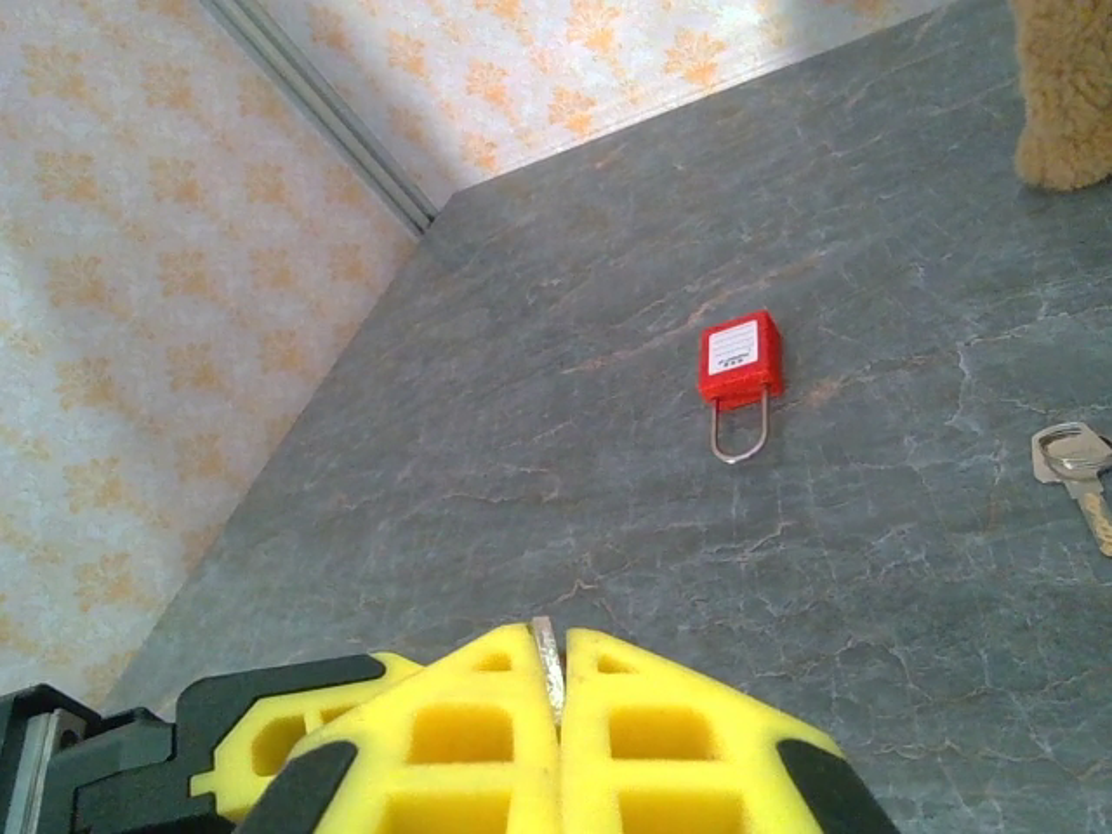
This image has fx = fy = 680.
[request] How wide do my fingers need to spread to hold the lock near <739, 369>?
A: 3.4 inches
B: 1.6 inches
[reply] B: 1.6 inches
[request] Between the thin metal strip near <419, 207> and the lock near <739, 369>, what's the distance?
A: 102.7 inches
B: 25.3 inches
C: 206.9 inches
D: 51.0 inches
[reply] B: 25.3 inches
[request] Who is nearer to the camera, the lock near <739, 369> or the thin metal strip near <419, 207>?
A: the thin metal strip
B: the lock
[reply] B: the lock
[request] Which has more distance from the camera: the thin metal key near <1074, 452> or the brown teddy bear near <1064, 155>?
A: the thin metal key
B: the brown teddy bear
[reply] B: the brown teddy bear
